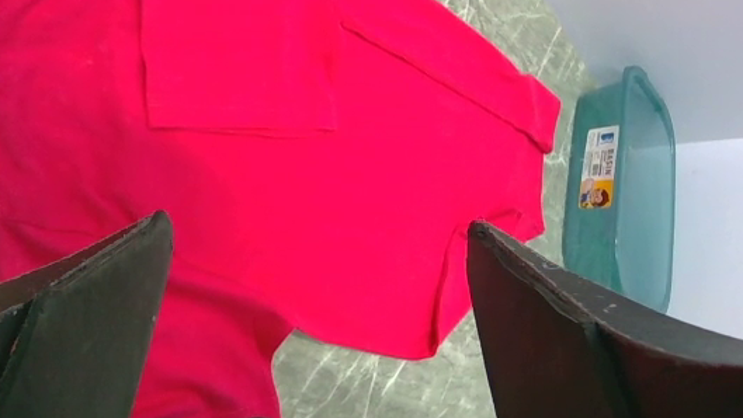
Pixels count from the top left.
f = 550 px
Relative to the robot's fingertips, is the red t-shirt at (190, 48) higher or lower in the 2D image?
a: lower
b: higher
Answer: b
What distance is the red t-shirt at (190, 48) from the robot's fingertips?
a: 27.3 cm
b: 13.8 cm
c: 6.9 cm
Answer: a
